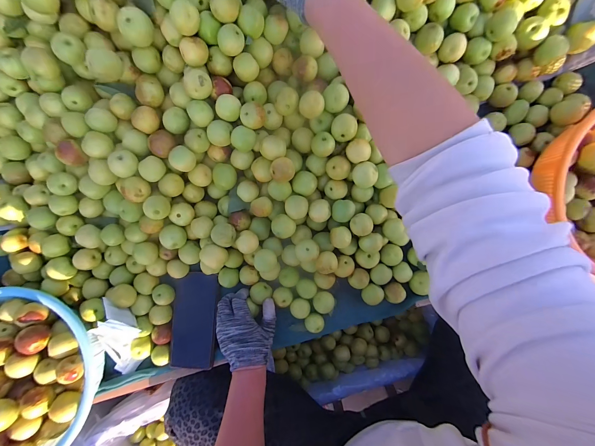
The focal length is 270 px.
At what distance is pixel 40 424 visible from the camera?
1.276 feet

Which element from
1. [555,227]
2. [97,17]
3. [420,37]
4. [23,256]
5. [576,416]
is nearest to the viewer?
[576,416]

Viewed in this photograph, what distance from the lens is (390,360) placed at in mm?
636

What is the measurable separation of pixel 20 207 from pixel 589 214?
0.897m

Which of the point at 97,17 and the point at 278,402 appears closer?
the point at 97,17

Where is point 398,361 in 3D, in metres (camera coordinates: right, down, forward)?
(0.238, 0.328, 0.631)

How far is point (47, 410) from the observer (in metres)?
0.382

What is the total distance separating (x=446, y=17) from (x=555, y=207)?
30.8 cm

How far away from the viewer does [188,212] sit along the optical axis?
1.400 ft

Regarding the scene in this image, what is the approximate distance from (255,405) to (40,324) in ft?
1.132

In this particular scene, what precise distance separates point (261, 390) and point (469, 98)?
0.568 metres

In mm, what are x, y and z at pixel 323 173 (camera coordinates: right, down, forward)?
(41, -78, 417)

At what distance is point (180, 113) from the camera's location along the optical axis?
0.387 meters

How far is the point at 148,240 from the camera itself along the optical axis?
17.44 inches

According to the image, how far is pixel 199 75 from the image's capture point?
0.352 m

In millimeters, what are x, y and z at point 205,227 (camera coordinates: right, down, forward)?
(-148, 8, 427)

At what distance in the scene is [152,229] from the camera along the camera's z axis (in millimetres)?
418

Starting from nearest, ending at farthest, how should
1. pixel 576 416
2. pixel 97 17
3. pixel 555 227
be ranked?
1. pixel 576 416
2. pixel 555 227
3. pixel 97 17

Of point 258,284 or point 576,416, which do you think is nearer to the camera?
point 576,416

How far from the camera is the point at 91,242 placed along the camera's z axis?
42.9 centimetres

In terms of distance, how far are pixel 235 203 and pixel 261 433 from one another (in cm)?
34.5

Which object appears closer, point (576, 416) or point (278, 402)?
point (576, 416)

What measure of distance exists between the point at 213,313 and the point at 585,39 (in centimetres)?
71.9
